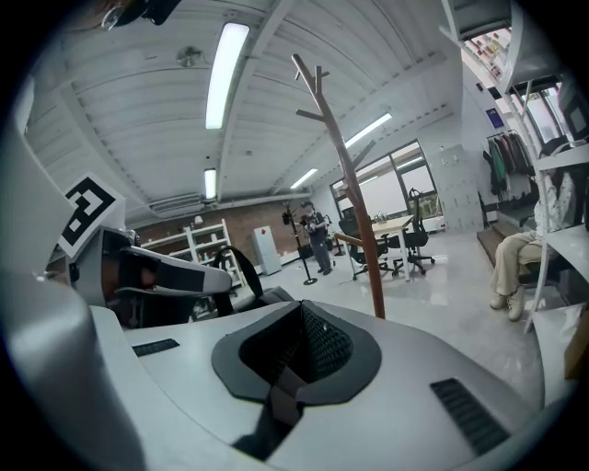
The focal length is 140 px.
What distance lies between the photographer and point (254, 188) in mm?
4246

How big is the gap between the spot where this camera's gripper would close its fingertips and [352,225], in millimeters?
1901

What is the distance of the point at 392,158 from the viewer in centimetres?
327.6

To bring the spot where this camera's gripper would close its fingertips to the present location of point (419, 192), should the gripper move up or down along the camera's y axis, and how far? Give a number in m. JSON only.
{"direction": "up", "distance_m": 0.633}

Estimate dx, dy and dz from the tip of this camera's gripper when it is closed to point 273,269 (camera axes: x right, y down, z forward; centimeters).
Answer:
(-83.4, 104.5, 411.1)

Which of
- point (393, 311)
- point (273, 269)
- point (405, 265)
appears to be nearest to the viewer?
point (393, 311)

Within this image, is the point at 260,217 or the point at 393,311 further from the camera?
the point at 260,217

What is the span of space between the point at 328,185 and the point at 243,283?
4.50 metres

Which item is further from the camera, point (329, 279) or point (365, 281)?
point (329, 279)

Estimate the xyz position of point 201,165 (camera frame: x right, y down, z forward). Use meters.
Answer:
(-2.003, -1.387, 2.272)

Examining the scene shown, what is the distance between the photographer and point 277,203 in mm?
5085

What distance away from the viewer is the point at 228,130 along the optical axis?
1511mm

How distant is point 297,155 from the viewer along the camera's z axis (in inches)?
126.38

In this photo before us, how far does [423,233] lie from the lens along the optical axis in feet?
5.03

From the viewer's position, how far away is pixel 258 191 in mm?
4537

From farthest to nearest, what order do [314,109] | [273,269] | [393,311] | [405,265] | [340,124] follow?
1. [273,269]
2. [340,124]
3. [314,109]
4. [405,265]
5. [393,311]

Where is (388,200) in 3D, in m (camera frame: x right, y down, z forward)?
(2.640, -1.019, 3.704)

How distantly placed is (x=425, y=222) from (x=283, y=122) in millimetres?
3850

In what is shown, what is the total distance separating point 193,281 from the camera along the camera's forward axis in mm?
101

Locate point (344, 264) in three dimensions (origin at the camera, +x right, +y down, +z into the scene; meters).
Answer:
(1.031, 0.717, 3.140)

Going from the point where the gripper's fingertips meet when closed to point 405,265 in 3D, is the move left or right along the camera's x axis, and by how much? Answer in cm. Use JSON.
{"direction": "right", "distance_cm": 131.2}

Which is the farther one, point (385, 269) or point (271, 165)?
point (271, 165)

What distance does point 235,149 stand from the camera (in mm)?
2262

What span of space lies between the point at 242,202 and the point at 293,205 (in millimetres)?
1915

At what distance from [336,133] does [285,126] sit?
243.3 centimetres

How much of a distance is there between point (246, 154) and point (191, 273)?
313.2cm

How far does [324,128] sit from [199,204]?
3608 millimetres
